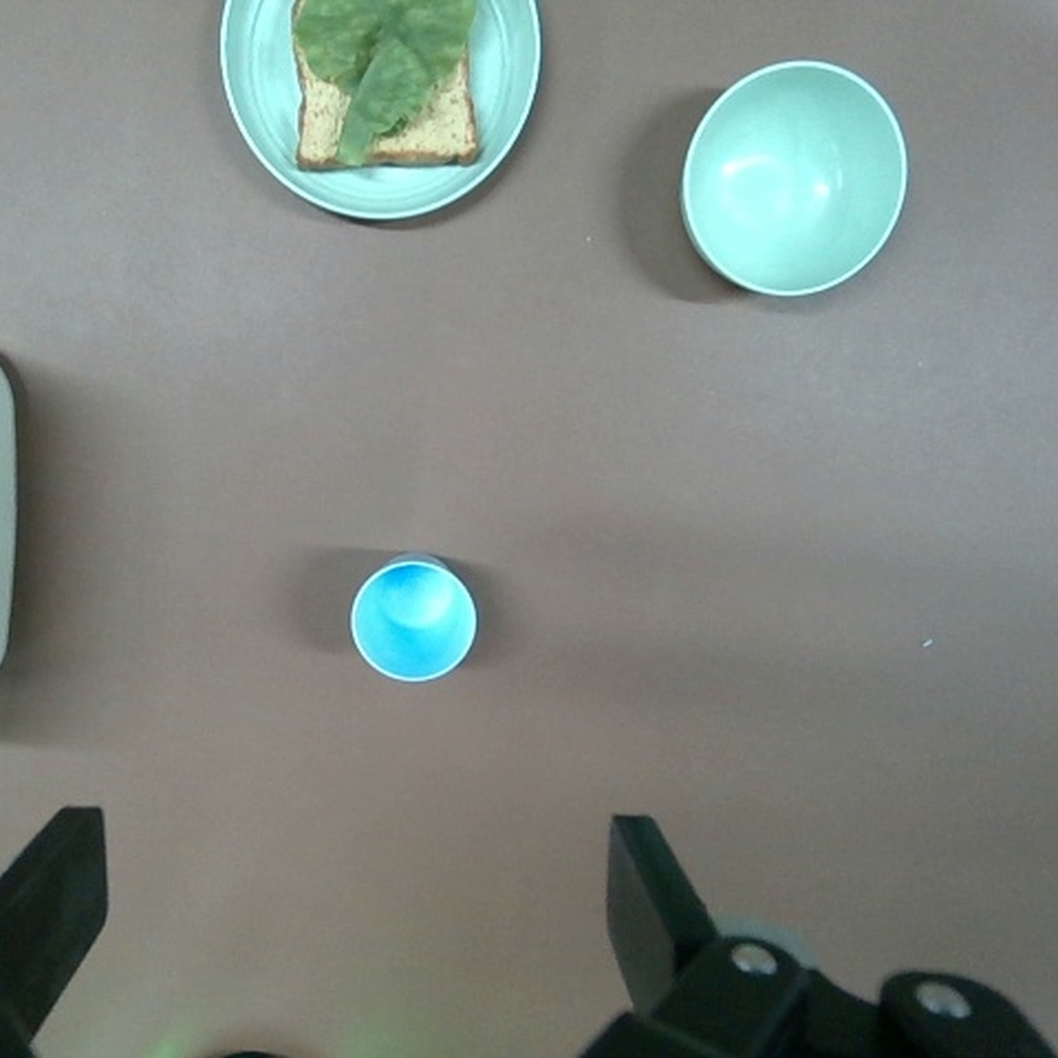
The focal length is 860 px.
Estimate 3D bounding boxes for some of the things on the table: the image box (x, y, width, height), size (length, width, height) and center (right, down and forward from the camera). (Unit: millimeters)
mint green bowl: [681, 62, 227, 233]; [134, 129, 42]; [163, -221, 575] mm
blue cup: [350, 553, 126, 128]; [76, 74, 59]; [-79, 60, 582] mm

